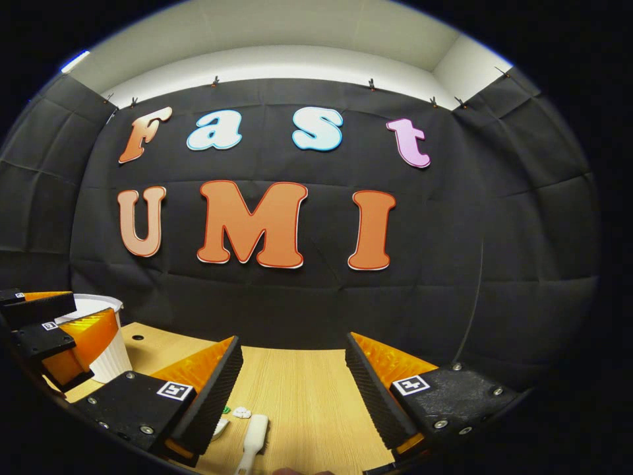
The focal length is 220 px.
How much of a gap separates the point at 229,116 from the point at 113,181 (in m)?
0.563

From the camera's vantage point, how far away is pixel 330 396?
0.369 m

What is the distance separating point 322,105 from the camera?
0.631 m

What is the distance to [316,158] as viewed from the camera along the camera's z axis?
619mm

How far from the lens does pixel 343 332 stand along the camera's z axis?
0.648 metres

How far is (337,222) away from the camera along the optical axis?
631mm

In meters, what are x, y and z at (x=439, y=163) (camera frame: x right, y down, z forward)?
(0.498, -0.329, 0.686)

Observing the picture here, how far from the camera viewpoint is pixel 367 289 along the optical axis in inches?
25.58

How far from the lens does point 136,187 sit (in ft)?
1.779

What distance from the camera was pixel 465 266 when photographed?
2.269ft

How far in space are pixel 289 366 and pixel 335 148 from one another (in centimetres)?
78.5

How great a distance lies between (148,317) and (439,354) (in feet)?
4.118

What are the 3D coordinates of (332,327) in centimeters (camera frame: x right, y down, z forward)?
(6.3, 33.7, 64.4)

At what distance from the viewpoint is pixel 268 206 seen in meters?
0.597

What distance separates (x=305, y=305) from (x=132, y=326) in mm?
737

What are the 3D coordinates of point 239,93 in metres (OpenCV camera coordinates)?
(-0.267, -0.641, 0.595)

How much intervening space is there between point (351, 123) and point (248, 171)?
411 millimetres

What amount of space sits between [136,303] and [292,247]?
685mm
